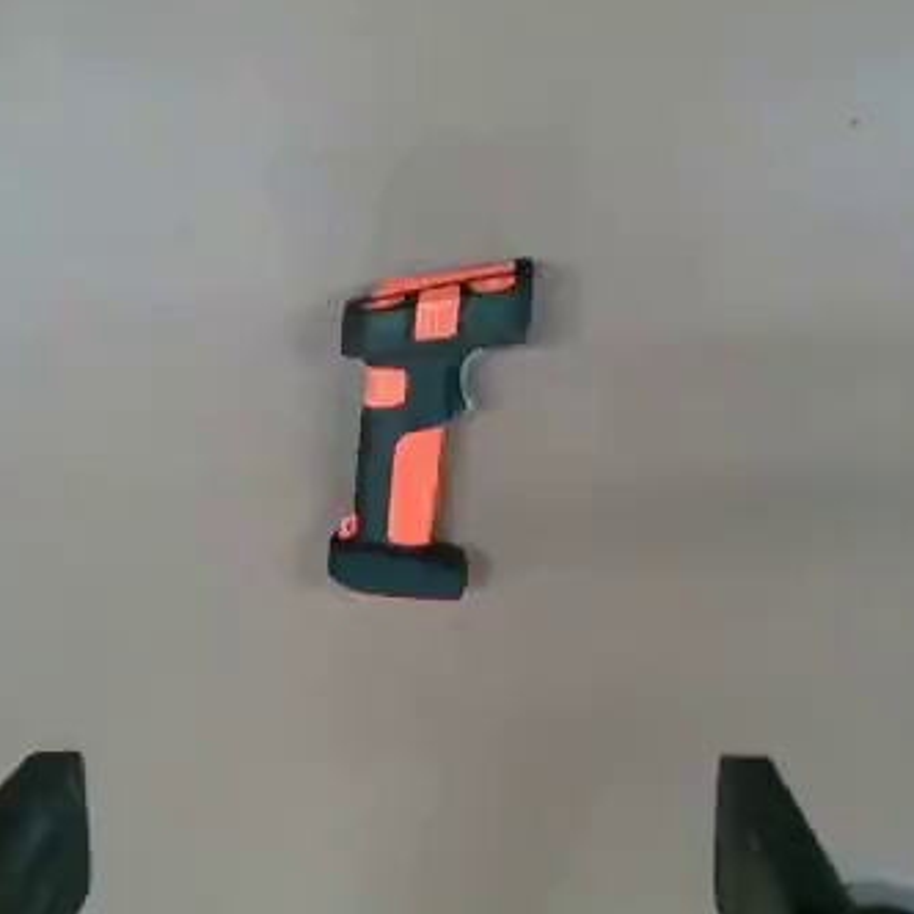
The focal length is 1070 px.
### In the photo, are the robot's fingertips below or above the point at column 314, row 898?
above

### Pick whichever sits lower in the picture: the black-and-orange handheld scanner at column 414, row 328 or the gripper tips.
the gripper tips

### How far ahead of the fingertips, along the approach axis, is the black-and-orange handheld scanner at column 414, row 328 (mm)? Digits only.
407

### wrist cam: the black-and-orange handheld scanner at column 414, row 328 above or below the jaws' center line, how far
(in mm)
49 up

